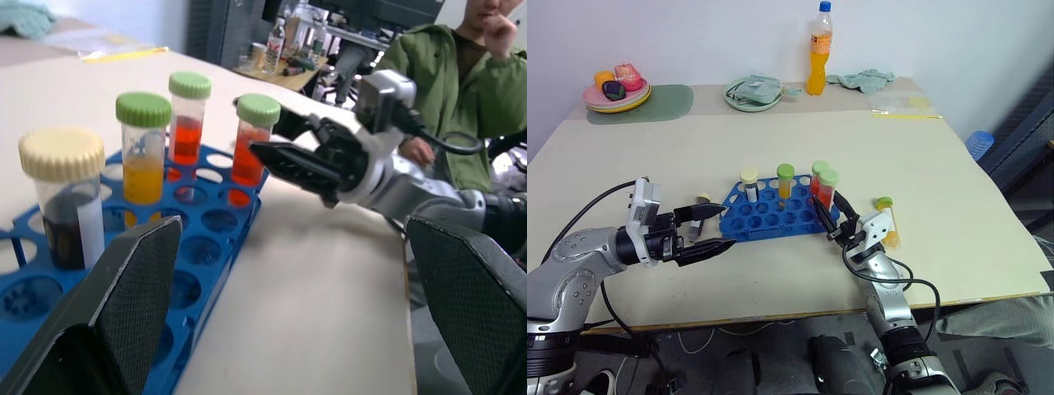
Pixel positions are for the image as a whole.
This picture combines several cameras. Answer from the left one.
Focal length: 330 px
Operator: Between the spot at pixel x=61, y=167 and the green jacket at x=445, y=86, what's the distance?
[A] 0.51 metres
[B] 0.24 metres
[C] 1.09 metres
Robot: C
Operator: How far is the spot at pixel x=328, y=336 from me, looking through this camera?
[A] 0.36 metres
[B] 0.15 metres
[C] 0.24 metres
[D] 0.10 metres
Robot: C
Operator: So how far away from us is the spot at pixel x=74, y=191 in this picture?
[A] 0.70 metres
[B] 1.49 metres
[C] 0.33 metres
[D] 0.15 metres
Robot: D
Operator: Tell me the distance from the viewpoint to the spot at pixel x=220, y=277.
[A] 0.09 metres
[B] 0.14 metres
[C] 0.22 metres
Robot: C
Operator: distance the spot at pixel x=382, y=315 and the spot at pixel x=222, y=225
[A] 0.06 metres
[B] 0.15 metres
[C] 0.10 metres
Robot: B
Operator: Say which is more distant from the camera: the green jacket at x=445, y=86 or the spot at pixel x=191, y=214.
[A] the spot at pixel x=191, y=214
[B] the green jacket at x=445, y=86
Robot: B
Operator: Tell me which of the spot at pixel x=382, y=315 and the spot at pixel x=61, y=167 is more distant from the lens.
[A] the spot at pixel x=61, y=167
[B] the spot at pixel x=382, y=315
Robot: B
